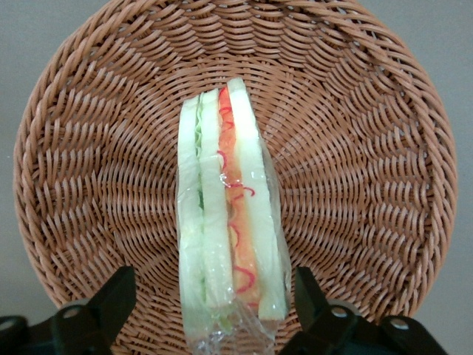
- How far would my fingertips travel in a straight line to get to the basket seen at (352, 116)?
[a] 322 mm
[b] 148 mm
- [b]
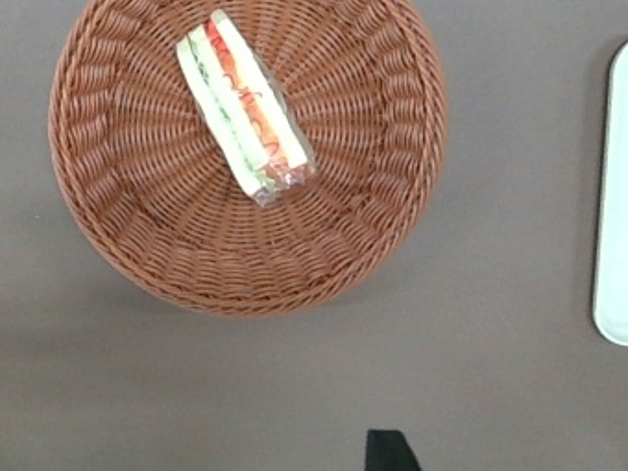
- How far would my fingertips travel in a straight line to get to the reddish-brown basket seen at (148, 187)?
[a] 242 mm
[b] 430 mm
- [b]
